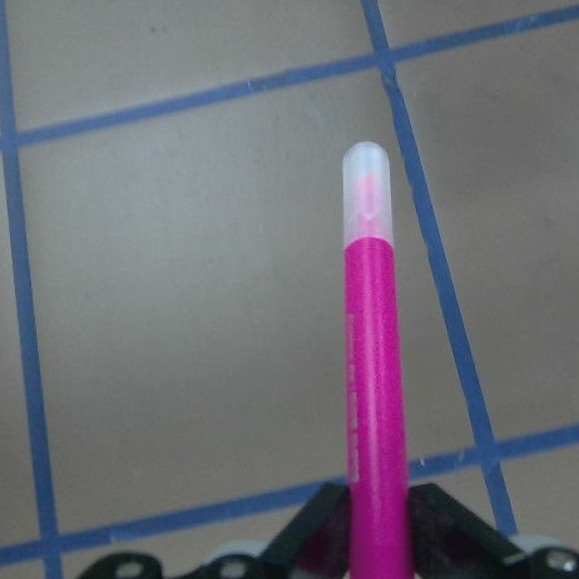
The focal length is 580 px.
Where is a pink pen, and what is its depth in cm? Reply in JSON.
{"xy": [380, 552], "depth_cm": 13.9}
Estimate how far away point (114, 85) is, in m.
0.368
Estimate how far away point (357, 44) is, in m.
0.362
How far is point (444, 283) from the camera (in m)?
0.328
